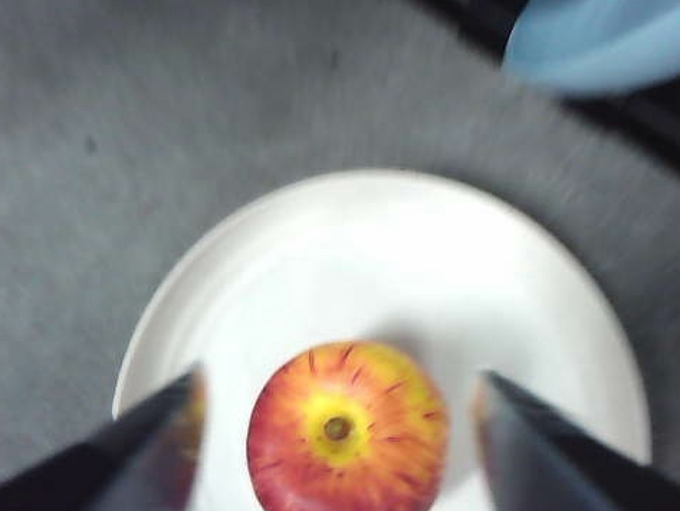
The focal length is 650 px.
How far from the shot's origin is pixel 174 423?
9.1 cm

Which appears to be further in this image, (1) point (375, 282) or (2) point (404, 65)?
(2) point (404, 65)

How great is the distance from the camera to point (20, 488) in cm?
6.4

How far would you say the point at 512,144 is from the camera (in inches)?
11.26

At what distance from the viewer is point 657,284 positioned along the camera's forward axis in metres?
0.266

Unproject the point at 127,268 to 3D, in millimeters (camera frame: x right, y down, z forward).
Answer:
(-97, 6, 296)

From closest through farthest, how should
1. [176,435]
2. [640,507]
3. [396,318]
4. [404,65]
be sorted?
[640,507]
[176,435]
[396,318]
[404,65]

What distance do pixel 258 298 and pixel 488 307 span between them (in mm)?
97

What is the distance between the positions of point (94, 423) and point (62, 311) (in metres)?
0.053

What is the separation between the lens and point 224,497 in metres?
0.099

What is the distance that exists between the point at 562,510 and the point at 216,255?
210mm

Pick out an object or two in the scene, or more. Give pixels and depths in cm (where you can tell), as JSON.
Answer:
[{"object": "apple", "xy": [345, 439]}, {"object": "plate", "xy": [302, 261], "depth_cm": 28.0}]

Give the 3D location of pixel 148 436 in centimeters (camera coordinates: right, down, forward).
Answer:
(-2.4, 2.3, 8.2)

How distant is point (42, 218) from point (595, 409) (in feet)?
0.838

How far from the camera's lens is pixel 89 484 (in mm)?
68

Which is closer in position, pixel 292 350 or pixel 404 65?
pixel 292 350

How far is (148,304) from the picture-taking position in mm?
291

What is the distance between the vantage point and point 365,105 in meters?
0.299
